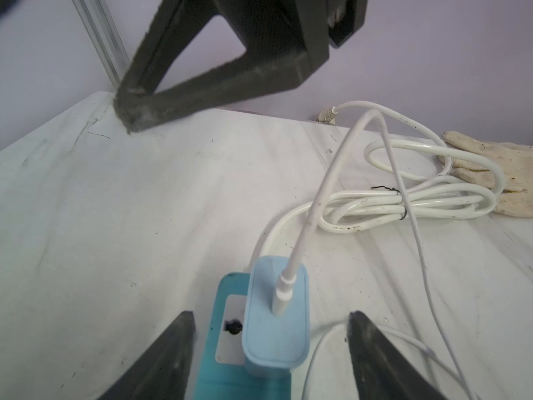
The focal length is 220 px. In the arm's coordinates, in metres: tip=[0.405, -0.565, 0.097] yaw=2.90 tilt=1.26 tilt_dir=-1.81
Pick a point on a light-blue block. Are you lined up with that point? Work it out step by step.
Light-blue block: pixel (273, 342)
Where the gripper would land, going straight down: (276, 323)
Offset right in the image ≈ -0.001 m
Offset up in the image ≈ -0.006 m
Image right, in the arm's axes = (cos(yaw), sin(yaw)) = (cos(2.90), sin(2.90)) = (-0.971, 0.239)
Image up, in the arm's axes = (-sin(yaw), cos(yaw)) = (-0.239, -0.971)
Move = offset right * image right + offset up * image up = -0.001 * (-0.971, 0.239) + (-0.006) * (-0.239, -0.971) = (0.002, 0.006) m
Target = tip + move = (0.405, -0.565) + (0.002, 0.006) = (0.407, -0.559) m
Distance to move = sqrt(0.002^2 + 0.006^2) = 0.006 m
Lined up (within 0.02 m)? 0.006 < 0.02, so yes
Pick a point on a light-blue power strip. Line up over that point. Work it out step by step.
Light-blue power strip: pixel (209, 377)
Where the gripper would land, going straight down: (276, 323)
Offset right in the image ≈ -0.037 m
Offset up in the image ≈ -0.010 m
Image right, in the arm's axes = (cos(yaw), sin(yaw)) = (cos(2.90), sin(2.90)) = (-0.971, 0.239)
Image up, in the arm's axes = (-sin(yaw), cos(yaw)) = (-0.239, -0.971)
Move = offset right * image right + offset up * image up = -0.037 * (-0.971, 0.239) + (-0.010) * (-0.239, -0.971) = (0.038, 0.001) m
Target = tip + move = (0.405, -0.565) + (0.038, 0.001) = (0.443, -0.564) m
Distance to move = sqrt(0.038^2 + 0.001^2) = 0.038 m
Lined up already (within 0.02 m)? 0.038 >= 0.02, so no
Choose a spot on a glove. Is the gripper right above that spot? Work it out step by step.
Glove: pixel (530, 180)
Where the gripper would land, going straight down: (276, 323)
Offset right in the image ≈ 0.297 m
Offset up in the image ≈ 0.165 m
Image right, in the arm's axes = (cos(yaw), sin(yaw)) = (cos(2.90), sin(2.90)) = (-0.971, 0.239)
Image up, in the arm's axes = (-sin(yaw), cos(yaw)) = (-0.239, -0.971)
Move = offset right * image right + offset up * image up = 0.297 * (-0.971, 0.239) + 0.165 * (-0.239, -0.971) = (-0.328, -0.089) m
Target = tip + move = (0.405, -0.565) + (-0.328, -0.089) = (0.077, -0.654) m
Distance to move = sqrt((-0.328)^2 + (-0.089)^2) = 0.340 m
Lined up (within 0.02 m)? 0.340 >= 0.02, so no
